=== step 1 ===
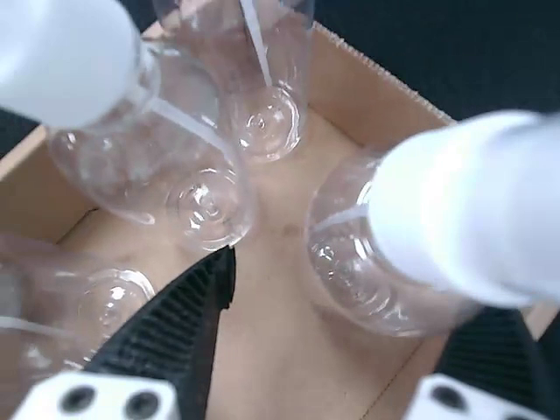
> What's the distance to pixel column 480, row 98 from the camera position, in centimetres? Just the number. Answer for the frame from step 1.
17.9
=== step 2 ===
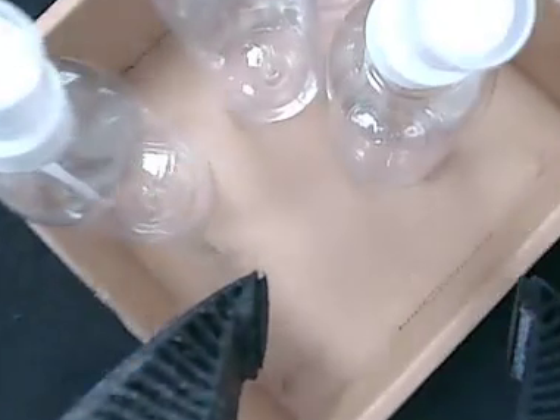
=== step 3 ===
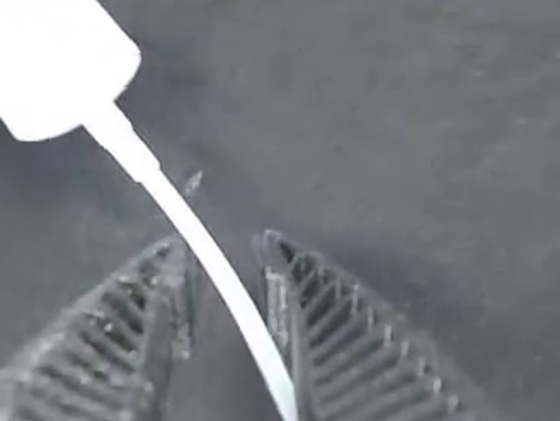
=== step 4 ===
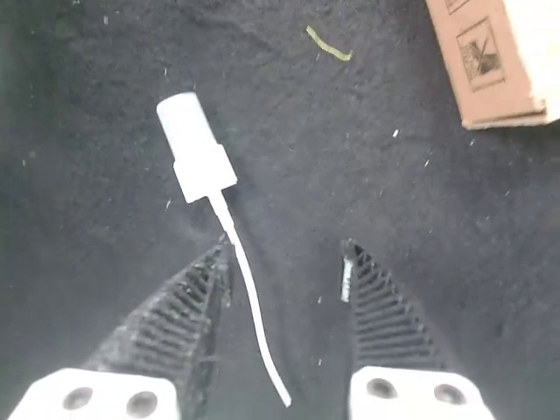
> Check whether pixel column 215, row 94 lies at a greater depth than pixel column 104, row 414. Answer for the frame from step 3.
Yes
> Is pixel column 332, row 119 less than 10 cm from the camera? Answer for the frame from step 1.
No
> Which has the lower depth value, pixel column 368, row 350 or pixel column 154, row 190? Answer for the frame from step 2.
pixel column 154, row 190
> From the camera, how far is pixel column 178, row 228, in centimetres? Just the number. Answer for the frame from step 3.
15.0
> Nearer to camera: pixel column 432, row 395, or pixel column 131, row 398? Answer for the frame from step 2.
pixel column 131, row 398
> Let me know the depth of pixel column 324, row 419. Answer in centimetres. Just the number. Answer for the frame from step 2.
22.2
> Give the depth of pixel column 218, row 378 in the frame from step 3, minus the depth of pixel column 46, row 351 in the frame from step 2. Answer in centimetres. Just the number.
-9.5
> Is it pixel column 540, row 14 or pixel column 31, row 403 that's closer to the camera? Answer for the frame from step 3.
pixel column 31, row 403
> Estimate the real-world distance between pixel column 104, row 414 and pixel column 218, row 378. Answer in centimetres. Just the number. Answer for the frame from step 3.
6.3
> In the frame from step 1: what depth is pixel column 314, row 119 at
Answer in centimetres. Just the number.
18.3
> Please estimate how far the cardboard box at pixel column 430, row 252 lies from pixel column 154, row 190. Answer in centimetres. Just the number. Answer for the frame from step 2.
10.5
